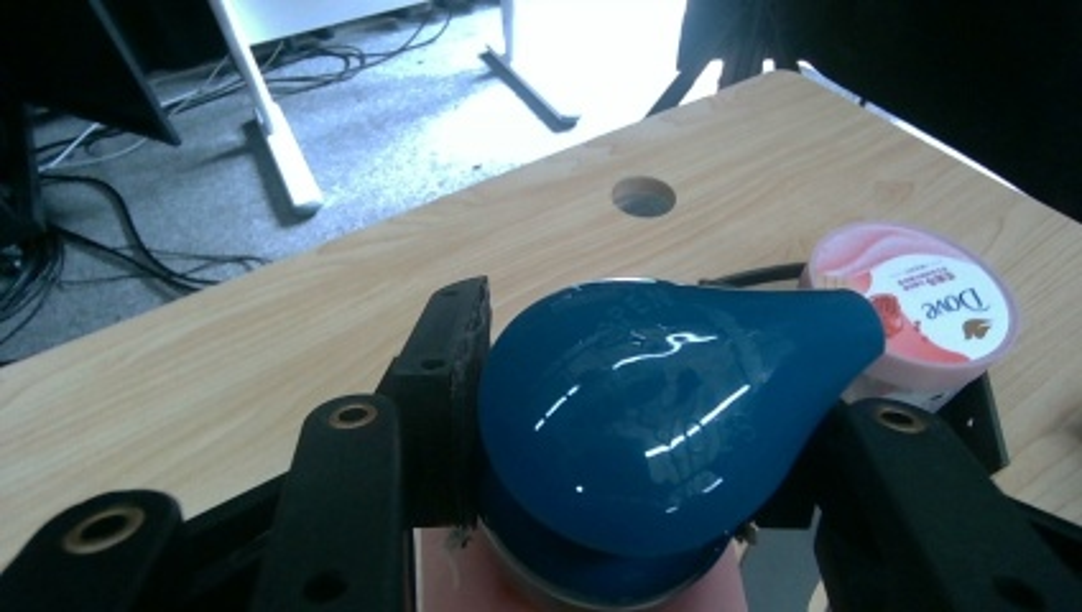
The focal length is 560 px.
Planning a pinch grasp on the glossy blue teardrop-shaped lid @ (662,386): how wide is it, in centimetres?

Roughly 4.7 centimetres.

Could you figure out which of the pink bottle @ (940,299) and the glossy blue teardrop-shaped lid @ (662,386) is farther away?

The pink bottle.

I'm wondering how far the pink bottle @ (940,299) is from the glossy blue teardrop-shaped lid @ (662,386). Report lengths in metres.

Roughly 0.263 metres.

